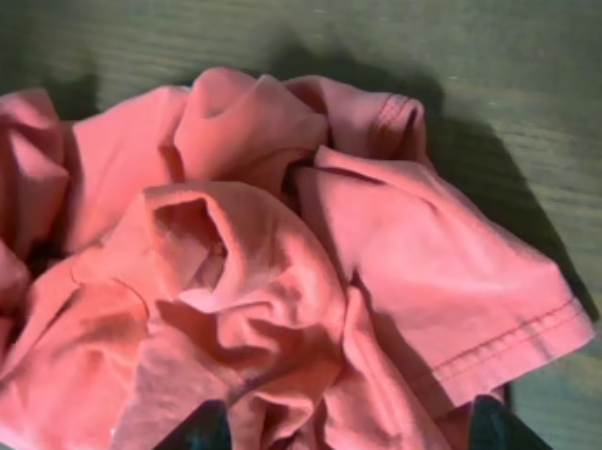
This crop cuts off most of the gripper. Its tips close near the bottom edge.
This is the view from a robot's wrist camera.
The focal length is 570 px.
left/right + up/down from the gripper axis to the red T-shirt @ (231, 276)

left by 4.2 cm and down by 2.8 cm

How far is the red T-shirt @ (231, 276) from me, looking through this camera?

around 20.7 cm

